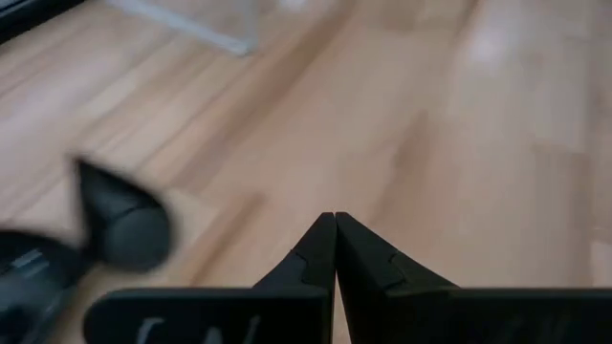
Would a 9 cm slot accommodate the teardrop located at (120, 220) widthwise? Yes
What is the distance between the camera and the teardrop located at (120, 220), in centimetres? 19.4
